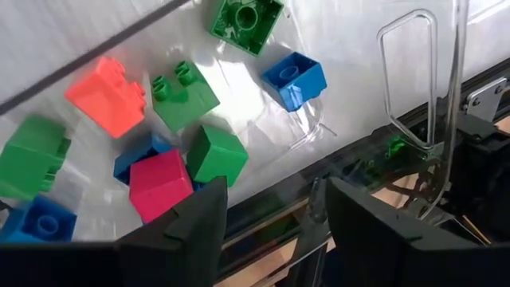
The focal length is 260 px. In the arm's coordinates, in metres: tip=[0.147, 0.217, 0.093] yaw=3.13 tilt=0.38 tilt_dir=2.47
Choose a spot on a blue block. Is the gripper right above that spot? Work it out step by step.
Blue block: at (294, 80)
Where the gripper would land: (227, 94)
Error right in the image ≈ 0.041 m
Error up in the image ≈ 0.015 m
Image right, in the arm's axes = (cos(yaw), sin(yaw)) = (cos(3.13), sin(3.13)) = (-1.000, 0.012)
Image up, in the arm's axes = (-sin(yaw), cos(yaw)) = (-0.012, -1.000)
Move = error right · image right + error up · image up = 0.041 · (-1.000, 0.012) + 0.015 · (-0.012, -1.000) = (-0.041, -0.015) m
Target = tip + move = (0.147, 0.217) + (-0.041, -0.015) = (0.106, 0.202) m
Distance to move = √((-0.041)² + (-0.015)²) = 0.044 m
Lined up (within 0.02 m)? 0.044 ≥ 0.02, so no
